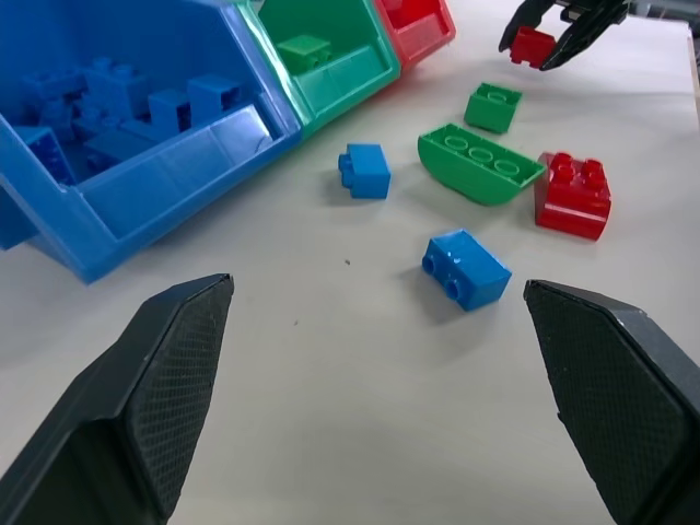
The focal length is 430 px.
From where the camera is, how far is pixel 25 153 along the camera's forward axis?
0.13 metres

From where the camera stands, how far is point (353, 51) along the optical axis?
0.872 feet

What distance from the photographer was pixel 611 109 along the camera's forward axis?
34.5 centimetres

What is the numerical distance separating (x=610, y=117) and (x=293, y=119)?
0.27m

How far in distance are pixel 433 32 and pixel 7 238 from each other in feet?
1.08

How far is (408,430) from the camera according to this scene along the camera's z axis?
13.6 centimetres

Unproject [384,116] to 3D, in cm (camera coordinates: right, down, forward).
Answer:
(2.5, -10.4, 30.2)

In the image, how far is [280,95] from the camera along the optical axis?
20.6 centimetres

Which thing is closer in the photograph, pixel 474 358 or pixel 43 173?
pixel 43 173

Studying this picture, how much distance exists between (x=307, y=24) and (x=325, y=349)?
25.3cm

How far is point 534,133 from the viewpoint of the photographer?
0.30 meters

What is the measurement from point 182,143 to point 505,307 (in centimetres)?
14.7

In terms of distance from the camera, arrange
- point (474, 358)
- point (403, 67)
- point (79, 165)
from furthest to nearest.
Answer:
point (403, 67) > point (79, 165) > point (474, 358)

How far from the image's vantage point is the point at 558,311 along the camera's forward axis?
9.0 cm

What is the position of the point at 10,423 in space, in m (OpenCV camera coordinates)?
(-0.103, 0.049, 0.129)

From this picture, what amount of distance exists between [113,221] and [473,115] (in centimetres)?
24.5

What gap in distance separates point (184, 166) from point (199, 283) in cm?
9.1

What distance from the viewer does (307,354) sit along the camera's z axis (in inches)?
6.09

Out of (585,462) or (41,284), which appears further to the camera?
(41,284)

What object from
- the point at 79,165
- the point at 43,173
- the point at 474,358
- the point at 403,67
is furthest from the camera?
the point at 403,67

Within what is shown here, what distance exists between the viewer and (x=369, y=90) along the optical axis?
267mm

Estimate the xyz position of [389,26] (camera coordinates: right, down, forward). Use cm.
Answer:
(2.8, -16.4, 29.3)

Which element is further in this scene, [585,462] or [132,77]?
[132,77]
